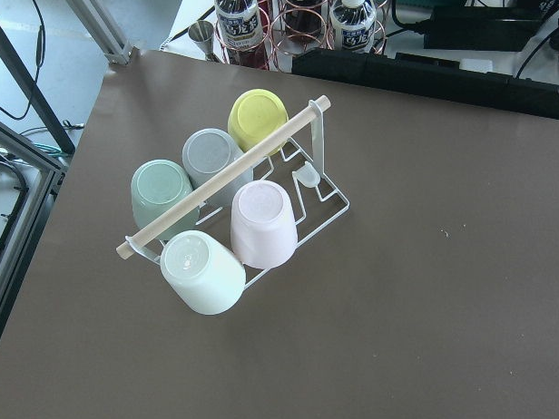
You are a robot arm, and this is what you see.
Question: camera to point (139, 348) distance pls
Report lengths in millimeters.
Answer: 529

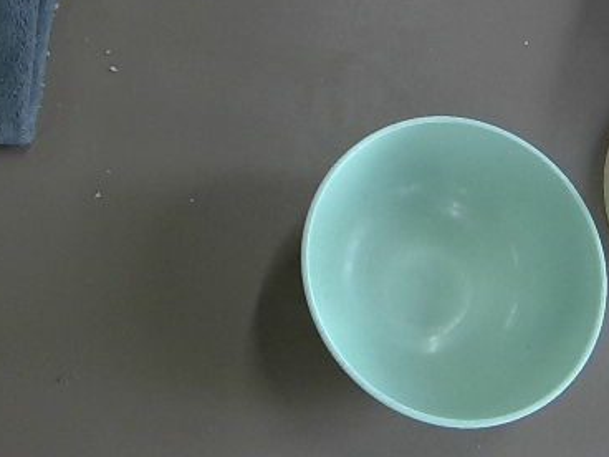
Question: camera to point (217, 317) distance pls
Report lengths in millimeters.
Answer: 371

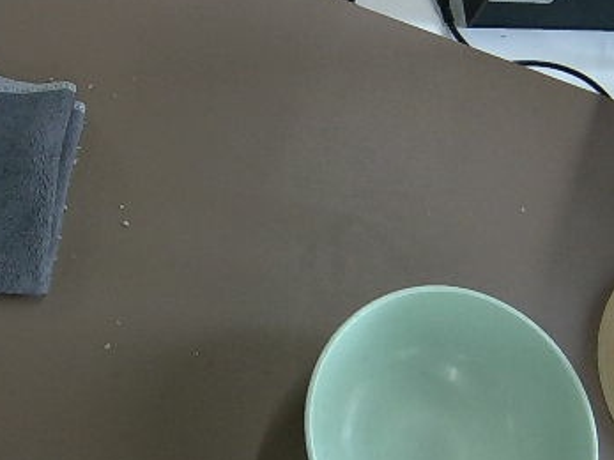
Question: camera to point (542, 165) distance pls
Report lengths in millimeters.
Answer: 499

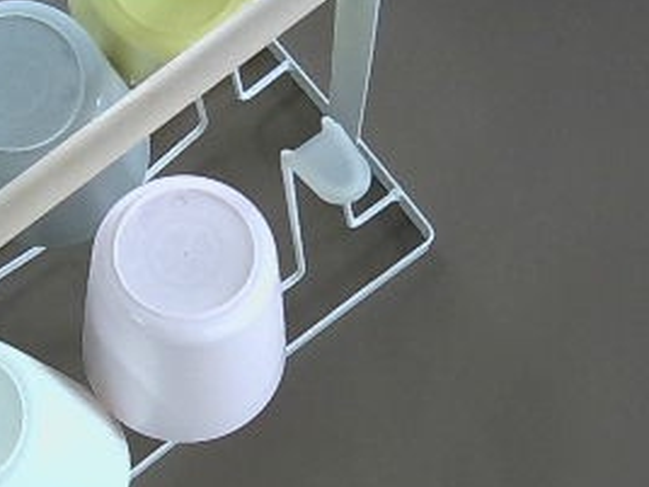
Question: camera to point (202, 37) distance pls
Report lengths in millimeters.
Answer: 347

